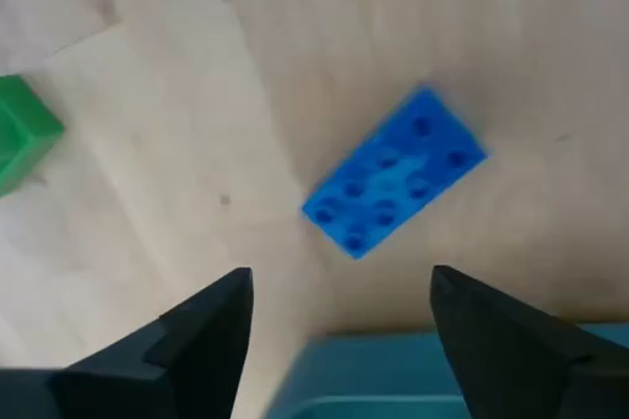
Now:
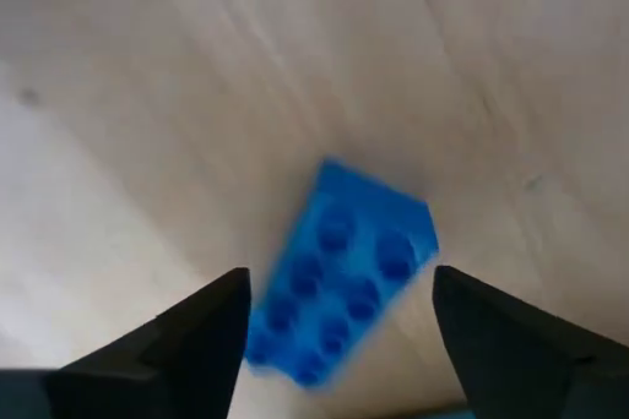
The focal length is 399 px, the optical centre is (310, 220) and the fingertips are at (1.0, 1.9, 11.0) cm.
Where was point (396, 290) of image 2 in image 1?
[450, 178]
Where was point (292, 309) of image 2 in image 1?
[364, 182]
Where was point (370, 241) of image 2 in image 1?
[434, 146]
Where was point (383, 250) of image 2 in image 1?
[444, 151]
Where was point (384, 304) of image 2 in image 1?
[441, 188]
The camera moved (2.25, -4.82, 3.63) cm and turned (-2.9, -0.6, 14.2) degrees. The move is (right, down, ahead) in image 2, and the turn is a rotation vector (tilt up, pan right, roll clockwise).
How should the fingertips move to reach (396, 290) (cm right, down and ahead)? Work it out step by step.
Same point in image 1: (450, 178)
Lens distortion: small
Corrected for the turn = (450, 178) rotated by (2.9, 0.6, -14.2) degrees = (439, 123)
Parallax in y = 123 - 290 = -167 px
Pixels from centre = 123 - 220 = -97 px
Depth = (focal length * move down - pixels from centre * move ahead) / parallax = (399 * (-4.82) - (-97) * 3.63) / (-167) = (-1923.18 - (-352.11)) / (-167) = -1571.07 / (-167) = 9.4 cm
Right of the camera = (x - centre x) * depth / focal length = (396 - 310) * 9.4 / 399 = 2.0 cm
Down from the camera = (y - centre y) * depth / focal length = (290 - 220) * 9.4 / 399 = 1.6 cm
Offset = (right, down, depth) - fingertips = (2.0, 1.6, 9.4) - (1.0, 1.9, 11.0) = (1.0, -0.3, -1.6) cm
Between the fingers? yes
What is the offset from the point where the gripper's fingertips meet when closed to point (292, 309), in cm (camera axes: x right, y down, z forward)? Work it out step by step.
Same point in image 1: (364, 182)
Lens distortion: small
Corrected for the turn = (364, 182) rotated by (2.9, 0.6, -14.2) degrees = (355, 149)
Parallax in y = 149 - 309 = -160 px
Pixels from centre = 149 - 220 = -71 px
Depth = (focal length * move down - pixels from centre * move ahead) / parallax = (399 * (-4.82) - (-71) * 3.63) / (-160) = (-1923.18 - (-257.73)) / (-160) = -1665.45 / (-160) = 10.4 cm
Right of the camera = (x - centre x) * depth / focal length = (292 - 310) * 10.4 / 399 = -0.5 cm
Down from the camera = (y - centre y) * depth / focal length = (309 - 220) * 10.4 / 399 = 2.3 cm
Offset = (right, down, depth) - fingertips = (-0.5, 2.3, 10.4) - (1.0, 1.9, 11.0) = (-1.5, 0.4, -0.6) cm
Between the fingers? yes
